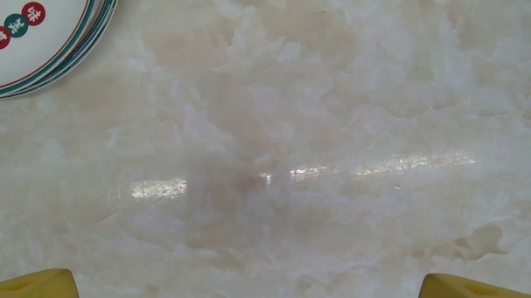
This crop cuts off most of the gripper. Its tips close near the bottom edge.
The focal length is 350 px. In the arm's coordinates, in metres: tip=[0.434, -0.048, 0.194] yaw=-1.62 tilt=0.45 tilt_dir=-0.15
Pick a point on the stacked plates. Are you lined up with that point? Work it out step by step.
Stacked plates: at (32, 12)
Spot straight below the gripper: (236, 205)
Offset right in the image: about -0.142 m
Offset up in the image: about 0.137 m
Image right, in the arm's axes = (cos(yaw), sin(yaw)) = (cos(-1.62), sin(-1.62)) = (-0.049, -0.999)
Image up, in the arm's axes = (-sin(yaw), cos(yaw)) = (0.999, -0.049)
Move = offset right * image right + offset up * image up = -0.142 * (-0.049, -0.999) + 0.137 * (0.999, -0.049) = (0.144, 0.135) m
Target = tip + move = (0.434, -0.048) + (0.144, 0.135) = (0.578, 0.087) m
Distance to move = sqrt(0.144^2 + 0.135^2) = 0.197 m
Lined up (within 0.02 m)? 0.197 >= 0.02, so no
